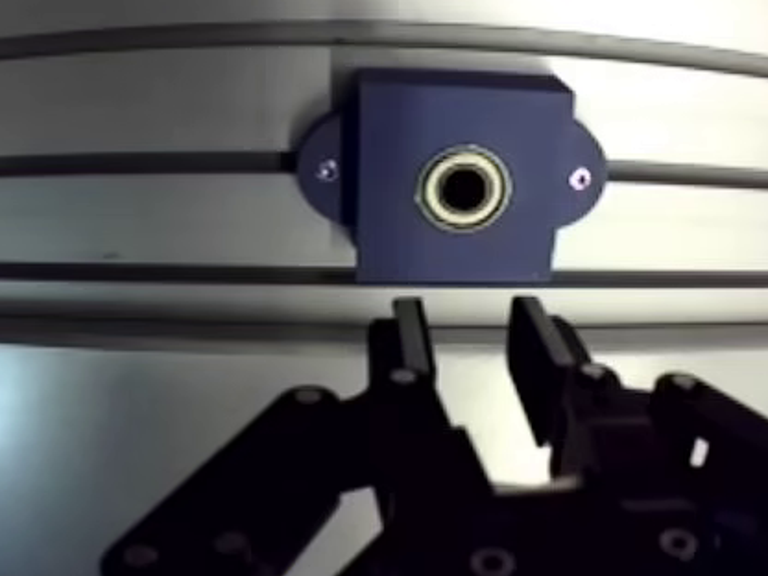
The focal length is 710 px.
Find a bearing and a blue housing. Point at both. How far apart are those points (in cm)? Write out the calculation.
Bearing: pixel (464, 157), depth ≈ 24.0 cm
Blue housing: pixel (386, 124), depth ≈ 23.6 cm
Gap in the image plane ≈ 2.9 cm
Depth gap = 24.0 − 23.6 = 0.4 cm
Straight-line distance = √(gap in the image plane² + depth gap²) = √(2.9² + 0.4²) = 2.9 cm
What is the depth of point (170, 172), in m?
0.273
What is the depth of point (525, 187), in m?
0.246
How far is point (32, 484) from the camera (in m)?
0.346
